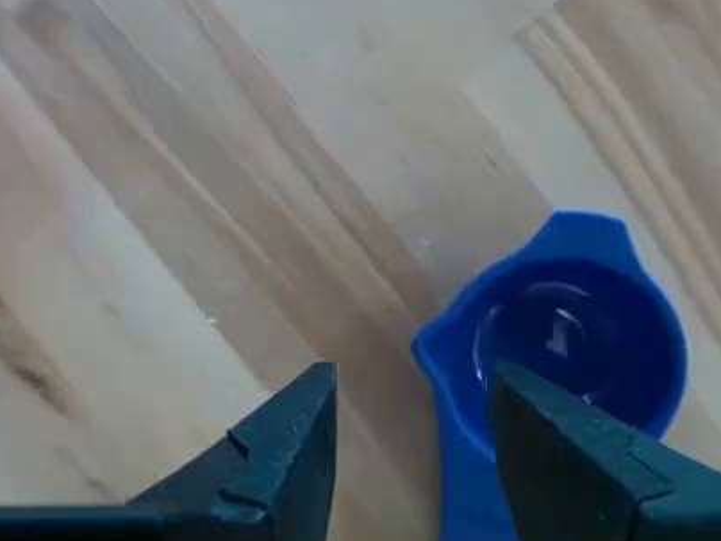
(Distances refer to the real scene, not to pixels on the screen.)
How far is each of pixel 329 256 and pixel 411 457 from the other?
5.9 centimetres

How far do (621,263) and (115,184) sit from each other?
128 millimetres

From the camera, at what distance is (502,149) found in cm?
14.4

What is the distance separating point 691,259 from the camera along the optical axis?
0.14m

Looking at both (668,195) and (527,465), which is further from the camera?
(668,195)

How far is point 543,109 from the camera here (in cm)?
14.2

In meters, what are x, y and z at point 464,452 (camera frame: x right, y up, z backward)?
(0.027, -0.047, -0.149)

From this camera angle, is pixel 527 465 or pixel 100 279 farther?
pixel 100 279

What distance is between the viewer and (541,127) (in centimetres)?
14.3

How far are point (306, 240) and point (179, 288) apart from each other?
0.122 feet

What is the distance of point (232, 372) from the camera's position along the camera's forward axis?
158 mm

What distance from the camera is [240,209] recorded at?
0.15m

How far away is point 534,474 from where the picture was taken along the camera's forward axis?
0.08 m

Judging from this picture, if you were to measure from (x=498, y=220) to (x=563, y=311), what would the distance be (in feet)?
0.09

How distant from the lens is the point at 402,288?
0.494ft

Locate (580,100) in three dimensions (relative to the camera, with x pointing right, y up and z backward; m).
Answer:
(0.054, 0.041, -0.141)

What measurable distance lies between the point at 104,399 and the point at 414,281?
9.3cm

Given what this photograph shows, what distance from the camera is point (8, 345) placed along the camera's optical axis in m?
0.16

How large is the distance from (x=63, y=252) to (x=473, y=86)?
0.12 metres

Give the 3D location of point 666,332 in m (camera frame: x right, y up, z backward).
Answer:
(0.068, -0.014, -0.127)
